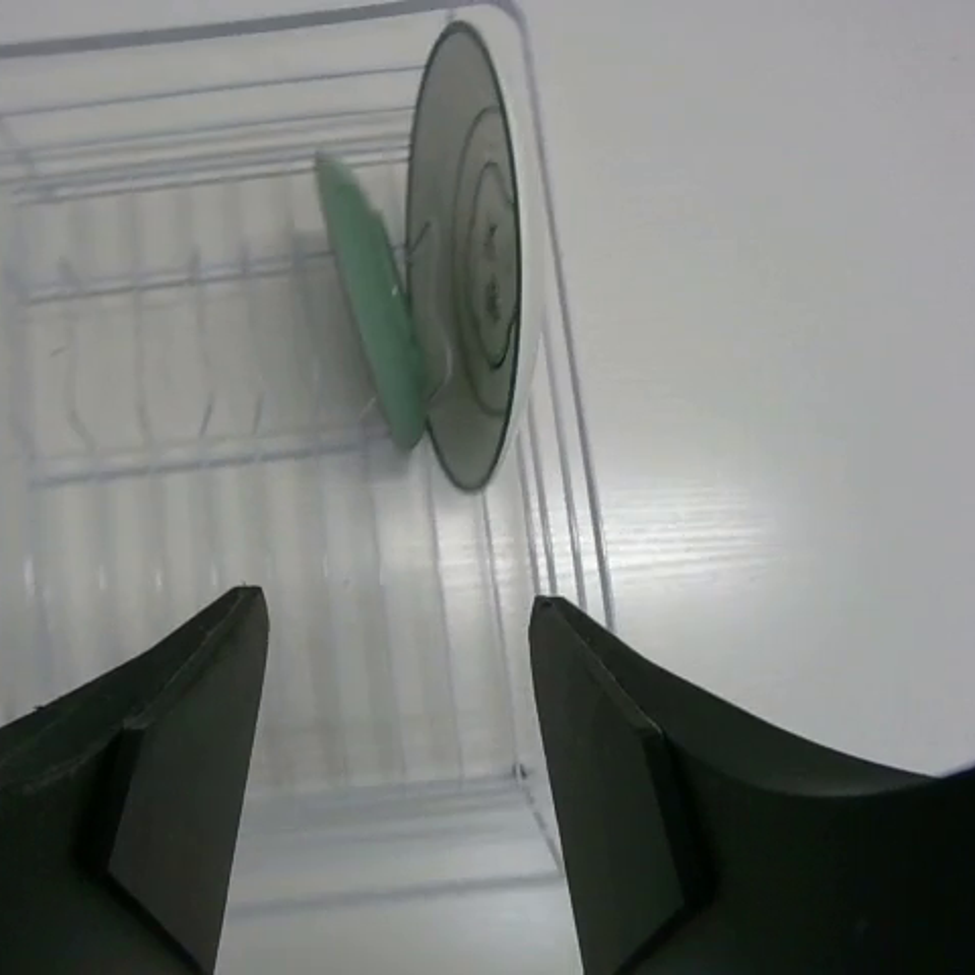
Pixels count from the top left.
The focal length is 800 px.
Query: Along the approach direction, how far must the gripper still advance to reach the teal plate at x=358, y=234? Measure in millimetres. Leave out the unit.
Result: 225
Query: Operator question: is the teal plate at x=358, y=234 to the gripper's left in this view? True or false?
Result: True.
